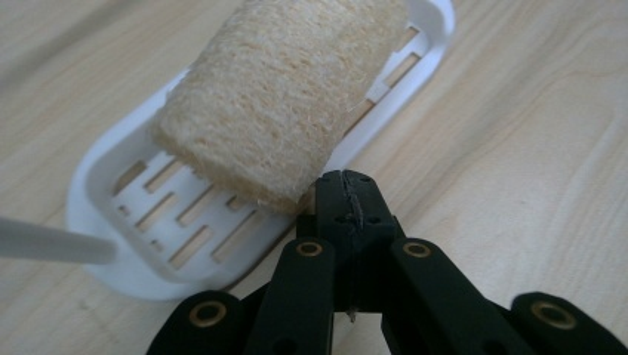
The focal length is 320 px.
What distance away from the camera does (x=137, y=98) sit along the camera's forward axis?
0.130 m

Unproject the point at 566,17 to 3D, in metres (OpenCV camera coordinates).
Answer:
(0.120, -0.076, 0.151)

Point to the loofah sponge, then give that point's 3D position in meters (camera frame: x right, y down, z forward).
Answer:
[286, 95], at (-0.007, -0.021, 0.081)

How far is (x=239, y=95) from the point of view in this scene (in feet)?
0.257

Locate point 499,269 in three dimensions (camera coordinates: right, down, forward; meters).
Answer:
(0.067, 0.033, 0.115)

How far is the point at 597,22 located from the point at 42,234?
226 millimetres

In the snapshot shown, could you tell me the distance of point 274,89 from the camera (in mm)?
80

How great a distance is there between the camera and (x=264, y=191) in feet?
0.271

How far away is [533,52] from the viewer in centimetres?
14.4

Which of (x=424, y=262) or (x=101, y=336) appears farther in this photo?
(x=101, y=336)

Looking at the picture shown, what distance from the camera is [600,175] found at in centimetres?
12.7

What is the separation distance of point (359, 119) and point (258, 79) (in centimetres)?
5.8

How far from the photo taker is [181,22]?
5.58 inches

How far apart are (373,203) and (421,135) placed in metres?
0.058

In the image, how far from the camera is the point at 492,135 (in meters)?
0.131

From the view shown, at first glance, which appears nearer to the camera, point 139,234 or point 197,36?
point 139,234

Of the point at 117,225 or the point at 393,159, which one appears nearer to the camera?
the point at 117,225

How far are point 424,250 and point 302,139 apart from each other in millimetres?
39

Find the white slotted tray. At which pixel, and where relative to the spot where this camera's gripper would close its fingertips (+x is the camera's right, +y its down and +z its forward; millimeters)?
(111, 222), offset (-74, 7, -12)
